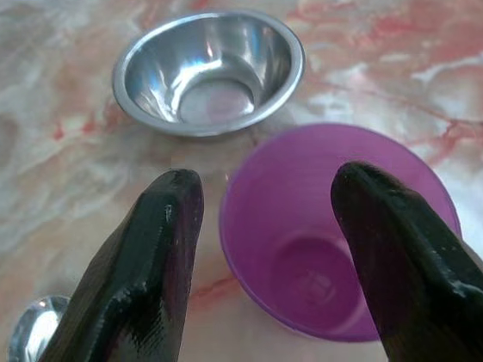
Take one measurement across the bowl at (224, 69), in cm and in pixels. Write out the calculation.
Actual span ~ 12.4 cm
Endpoints: (116, 96), (302, 50)
Span in pixels = sqrt((302 - 116)**2 + (96 - 50)**2) = 192 px
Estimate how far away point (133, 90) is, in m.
0.231
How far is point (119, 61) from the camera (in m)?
0.239
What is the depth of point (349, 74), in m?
0.270
